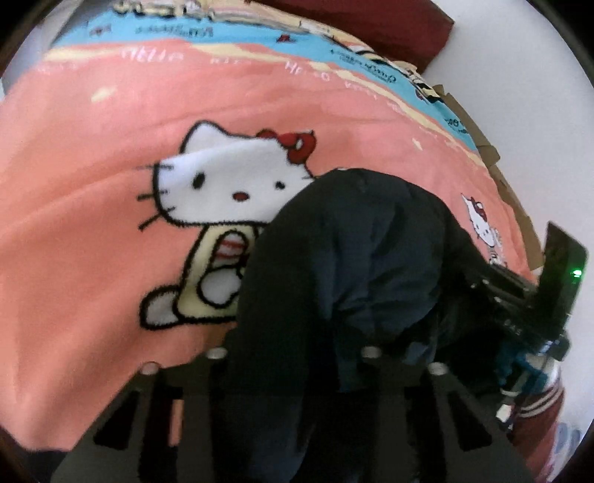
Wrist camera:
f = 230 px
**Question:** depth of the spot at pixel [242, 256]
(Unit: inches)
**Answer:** 5.8

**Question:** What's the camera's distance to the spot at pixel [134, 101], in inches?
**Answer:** 6.2

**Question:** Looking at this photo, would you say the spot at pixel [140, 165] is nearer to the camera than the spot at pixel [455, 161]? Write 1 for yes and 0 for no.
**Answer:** 1

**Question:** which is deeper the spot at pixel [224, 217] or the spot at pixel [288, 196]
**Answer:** spot at pixel [288, 196]

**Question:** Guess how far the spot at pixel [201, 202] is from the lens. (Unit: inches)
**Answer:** 5.7

